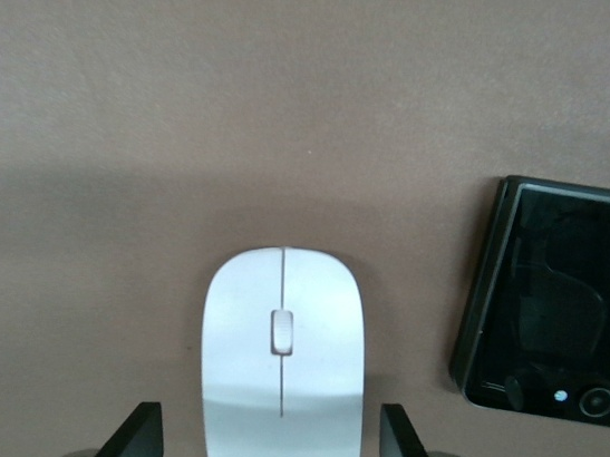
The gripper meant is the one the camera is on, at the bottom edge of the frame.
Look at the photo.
The lateral move that lines the hand up with the white mouse seen at column 282, row 379 is 0.2 inches right.
To bring the jaws onto the white mouse seen at column 282, row 379 vertically in the wrist view, the gripper should travel 1.1 inches up.
